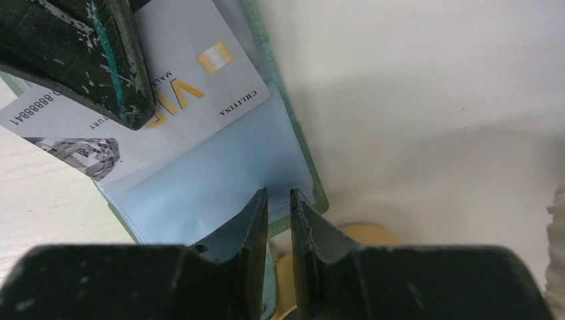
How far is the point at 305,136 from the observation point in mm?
152

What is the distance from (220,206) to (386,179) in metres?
0.10

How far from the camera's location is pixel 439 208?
186mm

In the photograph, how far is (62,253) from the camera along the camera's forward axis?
0.111 ft

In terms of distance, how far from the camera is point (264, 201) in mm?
125

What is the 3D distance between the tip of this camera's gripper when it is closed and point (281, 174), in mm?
10

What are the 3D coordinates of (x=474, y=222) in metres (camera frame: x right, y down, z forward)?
(0.132, 0.042, 0.195)

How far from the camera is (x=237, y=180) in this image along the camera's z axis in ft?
0.47

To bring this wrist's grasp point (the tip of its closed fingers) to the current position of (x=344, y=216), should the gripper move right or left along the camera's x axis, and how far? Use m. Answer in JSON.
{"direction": "right", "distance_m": 0.040}

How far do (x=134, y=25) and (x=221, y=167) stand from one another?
0.07 metres

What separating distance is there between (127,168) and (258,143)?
6.2 cm

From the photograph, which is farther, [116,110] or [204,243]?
[116,110]

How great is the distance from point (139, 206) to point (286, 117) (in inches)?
3.33

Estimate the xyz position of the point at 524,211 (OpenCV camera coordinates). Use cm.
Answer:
(17.0, 3.5, 20.0)

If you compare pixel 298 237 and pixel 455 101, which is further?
pixel 455 101

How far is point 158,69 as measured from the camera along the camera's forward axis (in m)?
0.12

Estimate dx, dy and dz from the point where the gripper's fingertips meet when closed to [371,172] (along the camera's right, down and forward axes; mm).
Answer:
(54, -10, 17)

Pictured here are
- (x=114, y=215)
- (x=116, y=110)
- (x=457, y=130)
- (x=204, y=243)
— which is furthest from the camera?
(x=457, y=130)

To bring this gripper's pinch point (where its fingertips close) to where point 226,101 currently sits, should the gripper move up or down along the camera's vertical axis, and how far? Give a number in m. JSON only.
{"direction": "up", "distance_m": 0.044}

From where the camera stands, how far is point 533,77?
0.539 feet

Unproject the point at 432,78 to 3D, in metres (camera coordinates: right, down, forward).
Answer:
(0.081, -0.044, 0.153)

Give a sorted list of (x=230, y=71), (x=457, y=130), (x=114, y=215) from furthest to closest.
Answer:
(x=457, y=130), (x=114, y=215), (x=230, y=71)

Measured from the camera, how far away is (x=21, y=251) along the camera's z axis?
14.6cm

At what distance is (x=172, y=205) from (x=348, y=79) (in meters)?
0.11

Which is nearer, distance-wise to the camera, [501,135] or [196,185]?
[196,185]

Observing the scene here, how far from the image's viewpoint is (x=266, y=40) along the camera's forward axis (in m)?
0.13

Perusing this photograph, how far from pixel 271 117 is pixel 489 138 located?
13.6 cm
